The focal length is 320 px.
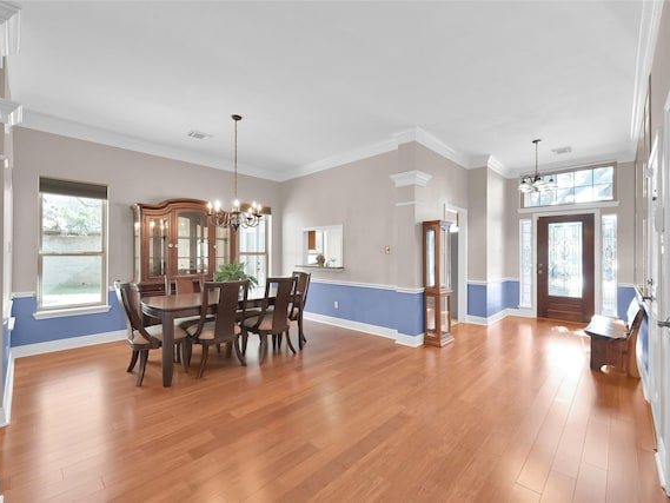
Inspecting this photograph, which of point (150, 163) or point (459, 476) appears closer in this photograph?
point (459, 476)

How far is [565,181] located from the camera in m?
5.86

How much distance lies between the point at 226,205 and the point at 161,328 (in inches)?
120

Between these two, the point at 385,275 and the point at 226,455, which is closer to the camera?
the point at 226,455

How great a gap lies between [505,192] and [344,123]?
13.4 feet

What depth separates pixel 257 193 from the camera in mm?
6543

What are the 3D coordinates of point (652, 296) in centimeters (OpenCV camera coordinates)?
(245, 34, 233)

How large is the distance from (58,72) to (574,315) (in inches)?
318

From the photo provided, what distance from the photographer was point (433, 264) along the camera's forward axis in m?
4.54

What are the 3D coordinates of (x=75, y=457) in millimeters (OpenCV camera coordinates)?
(-1658, 1325, 2141)

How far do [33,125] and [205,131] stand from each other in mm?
1995

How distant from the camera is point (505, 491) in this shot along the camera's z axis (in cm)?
171

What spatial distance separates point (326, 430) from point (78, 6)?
3546mm

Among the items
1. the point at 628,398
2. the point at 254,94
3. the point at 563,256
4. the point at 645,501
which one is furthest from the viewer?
the point at 563,256

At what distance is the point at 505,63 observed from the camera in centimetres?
285

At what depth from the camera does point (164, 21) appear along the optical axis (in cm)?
249

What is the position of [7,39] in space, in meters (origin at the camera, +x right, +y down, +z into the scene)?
(-2.47, -1.61, 2.55)

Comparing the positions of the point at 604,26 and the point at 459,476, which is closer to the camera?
the point at 459,476

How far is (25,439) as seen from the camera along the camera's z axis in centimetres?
236

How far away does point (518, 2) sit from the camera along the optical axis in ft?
7.12

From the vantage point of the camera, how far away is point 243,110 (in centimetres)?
395

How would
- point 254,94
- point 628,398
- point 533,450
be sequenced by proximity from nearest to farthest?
1. point 533,450
2. point 628,398
3. point 254,94

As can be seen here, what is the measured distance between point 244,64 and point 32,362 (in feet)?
13.8
